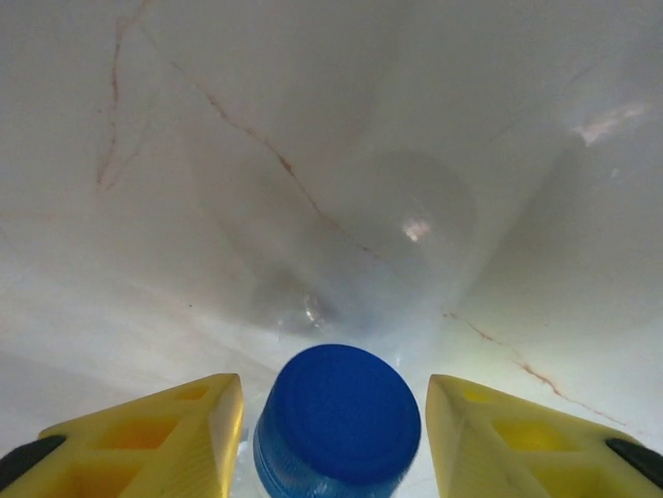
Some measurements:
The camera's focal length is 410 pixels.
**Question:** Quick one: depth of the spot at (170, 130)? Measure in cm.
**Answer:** 7.7 cm

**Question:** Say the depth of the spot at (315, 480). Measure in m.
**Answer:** 0.064 m

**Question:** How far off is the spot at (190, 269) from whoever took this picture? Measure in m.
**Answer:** 0.098 m

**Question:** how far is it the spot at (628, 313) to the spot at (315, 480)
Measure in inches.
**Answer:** 2.7 in

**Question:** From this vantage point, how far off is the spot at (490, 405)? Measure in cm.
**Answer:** 7.6 cm

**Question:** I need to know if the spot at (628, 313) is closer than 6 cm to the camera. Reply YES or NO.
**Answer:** NO

